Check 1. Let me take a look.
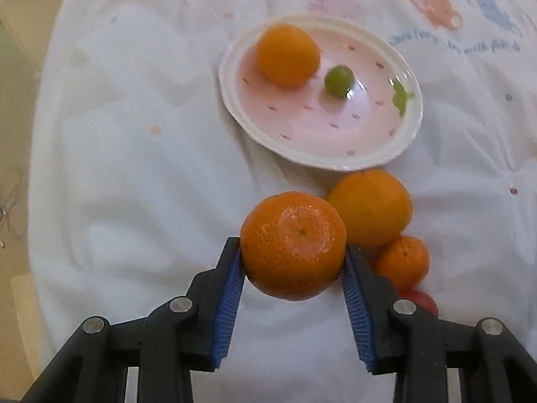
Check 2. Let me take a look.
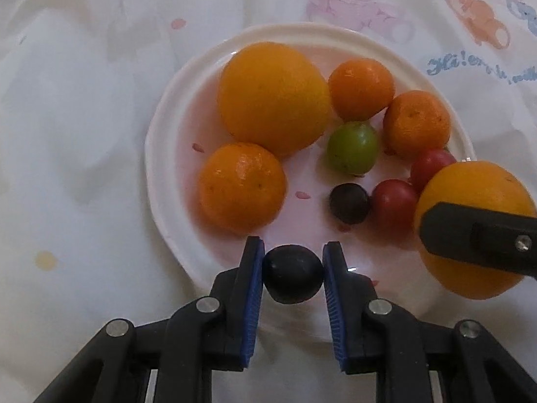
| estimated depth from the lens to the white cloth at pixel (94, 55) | 17 cm |
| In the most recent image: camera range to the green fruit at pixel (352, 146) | 17 cm |
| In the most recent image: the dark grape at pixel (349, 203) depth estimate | 16 cm |
